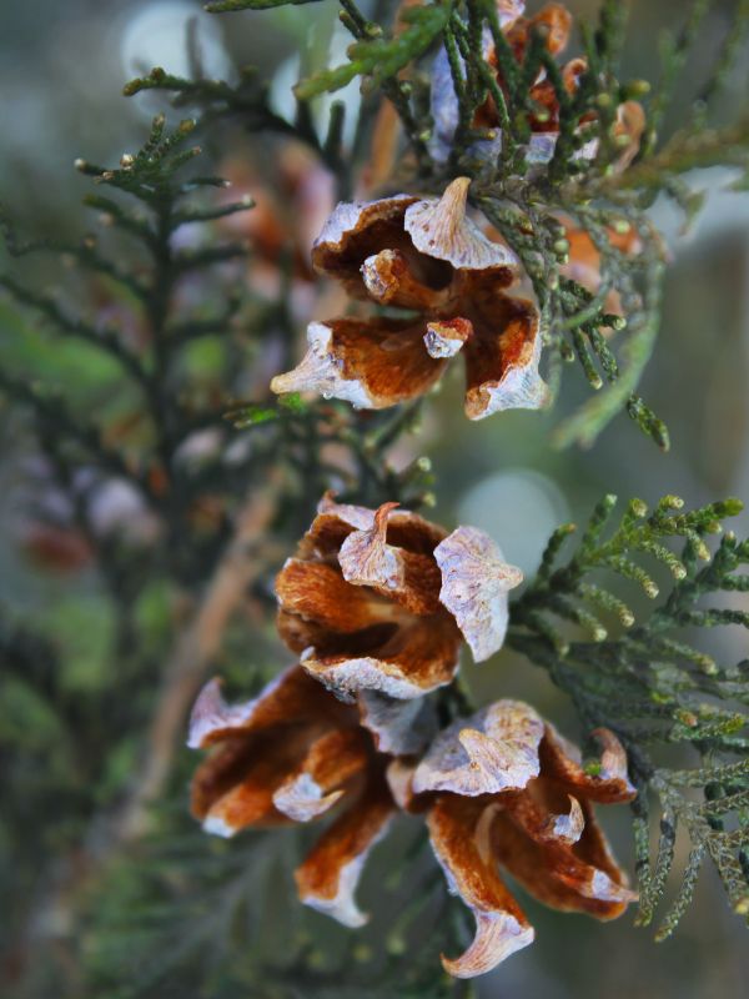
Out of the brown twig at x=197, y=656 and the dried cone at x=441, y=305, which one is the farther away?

brown twig

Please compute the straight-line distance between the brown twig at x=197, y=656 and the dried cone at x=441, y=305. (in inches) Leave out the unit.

2.3

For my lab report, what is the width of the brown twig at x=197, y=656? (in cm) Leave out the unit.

0.4

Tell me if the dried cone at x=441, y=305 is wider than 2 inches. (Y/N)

N

